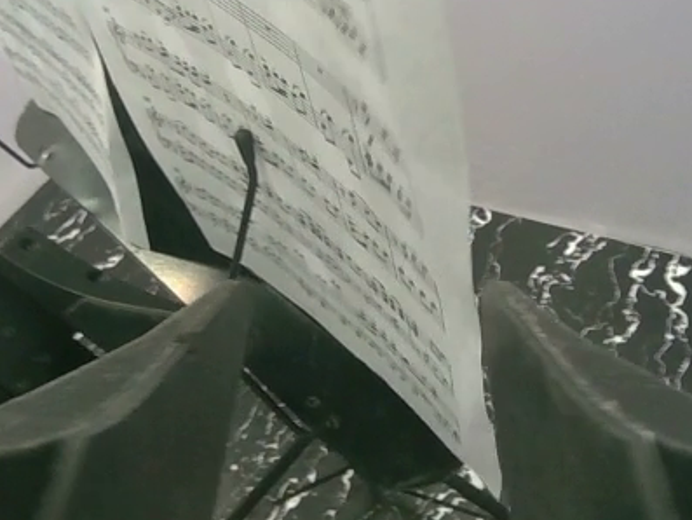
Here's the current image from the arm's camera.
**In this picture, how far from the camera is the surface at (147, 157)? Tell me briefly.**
Measured from the camera, the surface at (147, 157) is 33.4 centimetres away.

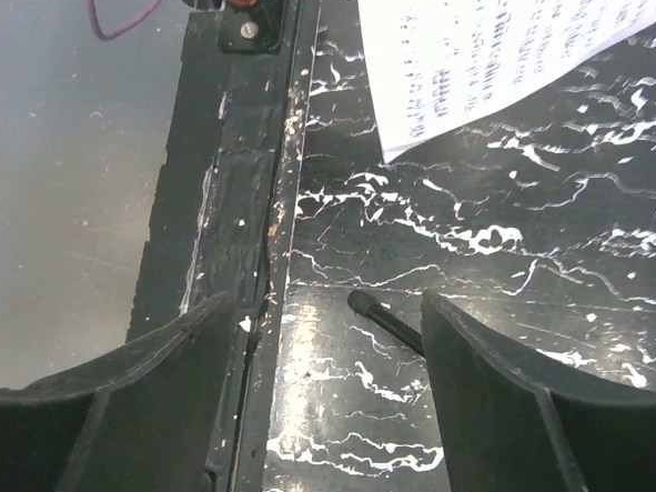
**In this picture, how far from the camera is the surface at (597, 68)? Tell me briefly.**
Measured from the camera, the surface at (597, 68) is 40.1 centimetres away.

